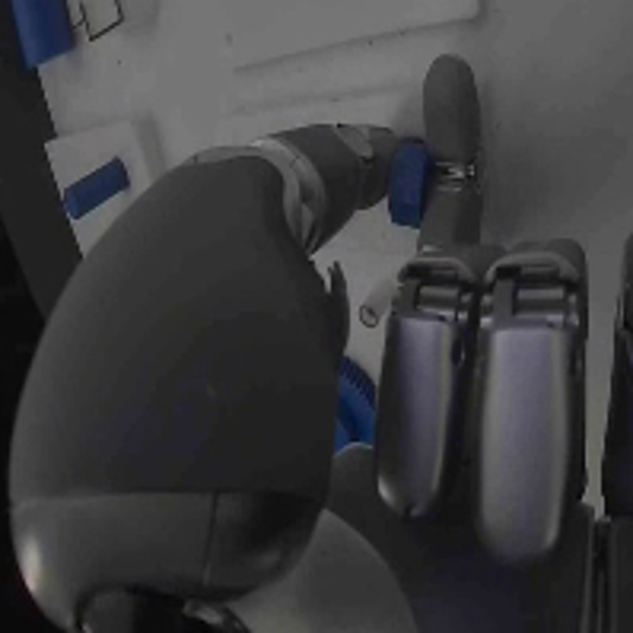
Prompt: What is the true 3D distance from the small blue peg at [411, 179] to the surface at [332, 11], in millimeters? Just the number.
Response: 53

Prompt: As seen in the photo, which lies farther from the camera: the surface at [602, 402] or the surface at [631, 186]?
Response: surface at [602, 402]

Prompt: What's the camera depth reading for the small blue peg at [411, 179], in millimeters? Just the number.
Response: 124

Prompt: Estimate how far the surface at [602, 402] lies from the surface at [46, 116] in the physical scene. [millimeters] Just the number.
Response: 408

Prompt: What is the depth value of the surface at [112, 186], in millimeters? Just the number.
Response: 229

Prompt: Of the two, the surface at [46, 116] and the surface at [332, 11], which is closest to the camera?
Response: surface at [332, 11]

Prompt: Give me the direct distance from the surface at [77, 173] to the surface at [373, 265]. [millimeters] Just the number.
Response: 224

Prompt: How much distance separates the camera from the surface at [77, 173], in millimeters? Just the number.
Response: 276

